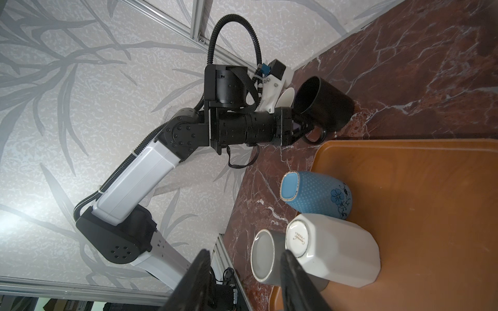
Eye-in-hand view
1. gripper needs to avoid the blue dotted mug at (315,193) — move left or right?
left
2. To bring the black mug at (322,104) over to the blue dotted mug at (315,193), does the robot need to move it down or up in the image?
down
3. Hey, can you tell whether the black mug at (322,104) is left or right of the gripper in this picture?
right
